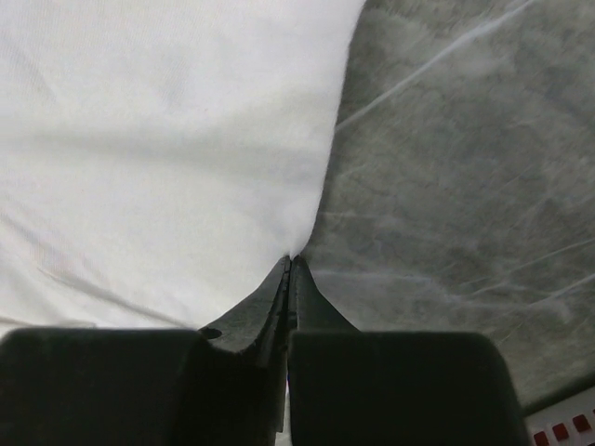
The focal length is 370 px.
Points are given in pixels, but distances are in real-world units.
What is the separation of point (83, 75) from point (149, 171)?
0.115 feet

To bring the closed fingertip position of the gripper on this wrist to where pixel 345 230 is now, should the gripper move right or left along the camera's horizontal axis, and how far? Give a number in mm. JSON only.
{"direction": "right", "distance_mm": 21}

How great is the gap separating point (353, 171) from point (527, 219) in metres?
0.07

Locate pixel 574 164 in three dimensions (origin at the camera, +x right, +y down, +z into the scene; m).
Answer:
(0.093, -0.019, 0.124)

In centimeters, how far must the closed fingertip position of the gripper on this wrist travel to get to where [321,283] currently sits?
1.7

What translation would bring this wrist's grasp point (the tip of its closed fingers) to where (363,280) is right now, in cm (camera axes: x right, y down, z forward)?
(3.0, 0.7, 0.6)

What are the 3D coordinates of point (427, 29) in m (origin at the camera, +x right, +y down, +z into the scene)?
(0.035, -0.054, 0.102)

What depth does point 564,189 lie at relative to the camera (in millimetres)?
129

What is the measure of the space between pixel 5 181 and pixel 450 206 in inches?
6.44

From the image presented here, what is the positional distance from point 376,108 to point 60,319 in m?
0.17

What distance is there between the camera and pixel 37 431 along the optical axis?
0.03m

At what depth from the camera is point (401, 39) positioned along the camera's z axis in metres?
0.10

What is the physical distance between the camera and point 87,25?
4.06 inches

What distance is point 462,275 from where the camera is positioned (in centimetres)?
15.2

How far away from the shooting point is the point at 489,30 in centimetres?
10.2

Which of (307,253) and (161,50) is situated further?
(307,253)

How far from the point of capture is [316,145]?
0.398 ft

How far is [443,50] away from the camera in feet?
0.35

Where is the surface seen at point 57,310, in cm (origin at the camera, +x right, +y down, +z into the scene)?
(-11.5, 4.2, 16.7)

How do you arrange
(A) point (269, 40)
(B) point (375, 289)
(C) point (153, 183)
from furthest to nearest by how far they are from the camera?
(B) point (375, 289), (C) point (153, 183), (A) point (269, 40)

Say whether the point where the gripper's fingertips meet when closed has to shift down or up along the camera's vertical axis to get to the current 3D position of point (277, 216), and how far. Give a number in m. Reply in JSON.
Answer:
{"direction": "up", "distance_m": 0.020}

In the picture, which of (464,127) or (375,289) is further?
(375,289)

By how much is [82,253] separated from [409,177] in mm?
133

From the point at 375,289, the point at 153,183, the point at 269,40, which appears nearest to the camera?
the point at 269,40

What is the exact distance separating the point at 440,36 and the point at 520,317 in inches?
5.10

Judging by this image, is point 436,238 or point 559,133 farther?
point 436,238

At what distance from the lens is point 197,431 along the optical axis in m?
0.04
